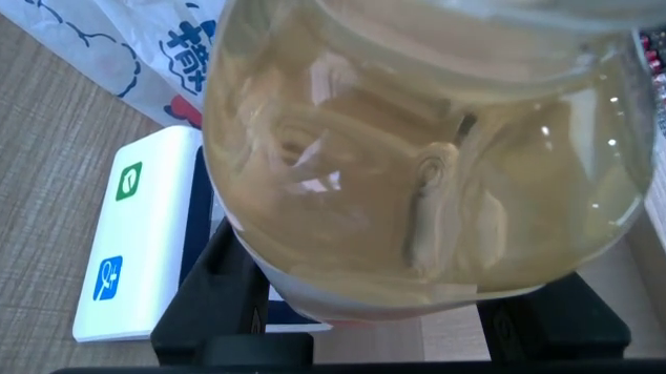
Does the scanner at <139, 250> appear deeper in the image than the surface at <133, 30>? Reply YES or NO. NO
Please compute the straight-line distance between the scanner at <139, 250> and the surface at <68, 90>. 9.9cm
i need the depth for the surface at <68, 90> 16.7cm
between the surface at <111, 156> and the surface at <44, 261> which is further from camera the surface at <111, 156>
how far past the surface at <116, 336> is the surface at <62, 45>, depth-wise 4.3cm
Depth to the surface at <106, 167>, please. 17.1cm
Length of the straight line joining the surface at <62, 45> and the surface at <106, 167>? 6.4cm
